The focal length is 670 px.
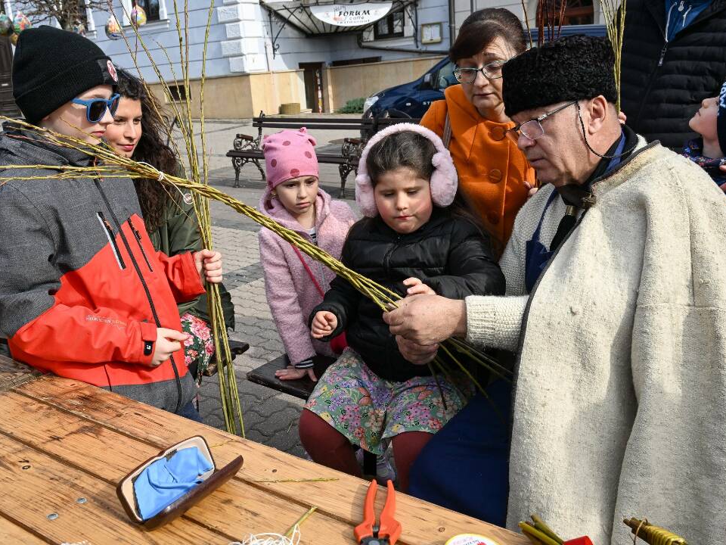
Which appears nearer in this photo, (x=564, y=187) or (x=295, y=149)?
(x=564, y=187)

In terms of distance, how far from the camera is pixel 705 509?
1507 mm

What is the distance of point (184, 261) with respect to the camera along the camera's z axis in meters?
2.35

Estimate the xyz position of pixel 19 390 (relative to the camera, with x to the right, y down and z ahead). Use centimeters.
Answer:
(-101, 35, 195)

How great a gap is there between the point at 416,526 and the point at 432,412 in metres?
0.84

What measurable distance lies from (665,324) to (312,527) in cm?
87

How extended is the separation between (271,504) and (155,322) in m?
0.96

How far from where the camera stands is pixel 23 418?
5.86 feet

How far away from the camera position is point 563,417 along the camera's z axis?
1574 mm

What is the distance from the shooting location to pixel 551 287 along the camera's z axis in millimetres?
1638

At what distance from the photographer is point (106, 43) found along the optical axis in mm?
18319

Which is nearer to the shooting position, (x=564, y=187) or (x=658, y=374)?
(x=658, y=374)

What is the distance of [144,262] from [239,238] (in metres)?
4.97

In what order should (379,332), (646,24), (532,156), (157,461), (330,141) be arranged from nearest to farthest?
(157,461) → (532,156) → (379,332) → (646,24) → (330,141)

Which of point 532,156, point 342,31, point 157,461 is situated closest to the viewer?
point 157,461

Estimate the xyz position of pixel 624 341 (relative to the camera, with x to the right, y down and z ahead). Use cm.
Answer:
(61, 16, 156)

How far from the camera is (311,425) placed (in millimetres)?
2274

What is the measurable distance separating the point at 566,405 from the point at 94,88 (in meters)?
1.66

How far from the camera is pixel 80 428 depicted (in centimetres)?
171

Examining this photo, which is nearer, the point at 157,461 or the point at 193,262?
the point at 157,461

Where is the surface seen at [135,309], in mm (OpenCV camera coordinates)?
(-720, 116, 2110)

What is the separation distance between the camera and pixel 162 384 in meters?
2.14

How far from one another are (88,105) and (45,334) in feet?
2.31
